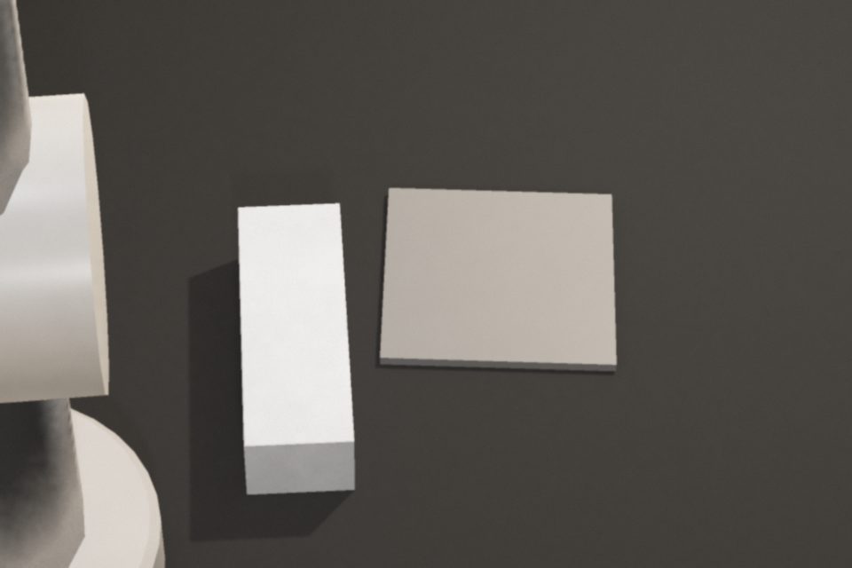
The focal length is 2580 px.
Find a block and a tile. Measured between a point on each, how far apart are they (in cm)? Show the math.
Block: pixel (295, 351), depth ≈ 109.0 cm
Tile: pixel (499, 280), depth ≈ 115.7 cm
Offset in the image plane ≈ 9.3 cm
Depth offset = 115.7 − 109.0 = 6.7 cm
Total distance = √(offset in the image plane² + depth offset²) = √(9.3² + 6.7²) = 11.5 cm
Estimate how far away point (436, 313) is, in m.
1.14
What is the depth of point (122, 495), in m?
1.04
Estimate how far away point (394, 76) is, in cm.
125.1
